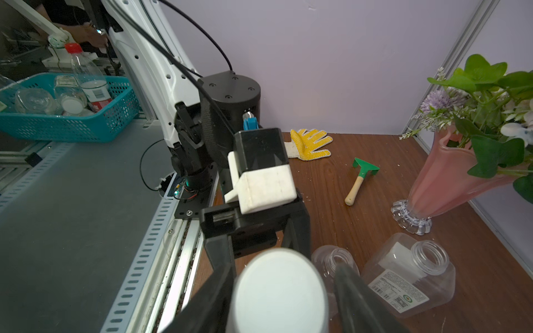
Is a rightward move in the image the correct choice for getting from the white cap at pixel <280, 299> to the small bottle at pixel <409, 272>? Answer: yes
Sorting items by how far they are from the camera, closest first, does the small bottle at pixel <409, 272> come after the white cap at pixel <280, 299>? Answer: yes
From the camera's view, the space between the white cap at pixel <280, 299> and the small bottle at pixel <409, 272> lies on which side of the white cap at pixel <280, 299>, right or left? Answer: right
